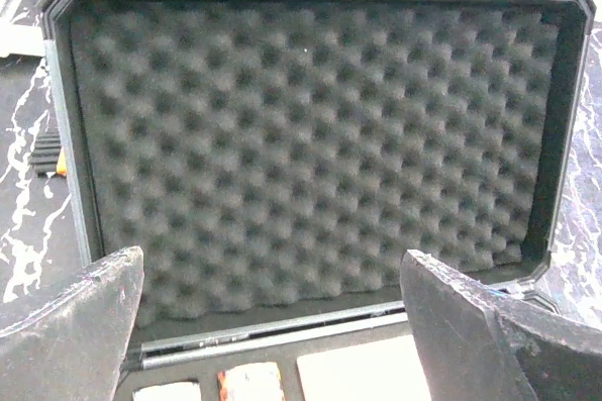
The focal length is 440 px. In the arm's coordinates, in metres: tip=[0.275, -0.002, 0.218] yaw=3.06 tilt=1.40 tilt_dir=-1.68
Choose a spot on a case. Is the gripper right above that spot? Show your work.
Case: at (312, 129)
Where the gripper would land: (233, 349)
Error right in the picture ≈ 0.037 m
Error up in the picture ≈ 0.118 m
Picture right, in the arm's axes = (cos(yaw), sin(yaw)) = (cos(3.06), sin(3.06)) = (-0.997, 0.082)
Picture up, in the arm's axes = (-sin(yaw), cos(yaw)) = (-0.082, -0.997)
Move = error right × picture right + error up × picture up = 0.037 × (-0.997, 0.082) + 0.118 × (-0.082, -0.997) = (-0.047, -0.115) m
Target = tip + move = (0.275, -0.002) + (-0.047, -0.115) = (0.228, -0.117) m
Distance to move = √((-0.047)² + (-0.115)²) = 0.124 m
Lined up (within 0.02 m)? 0.124 ≥ 0.02, so no
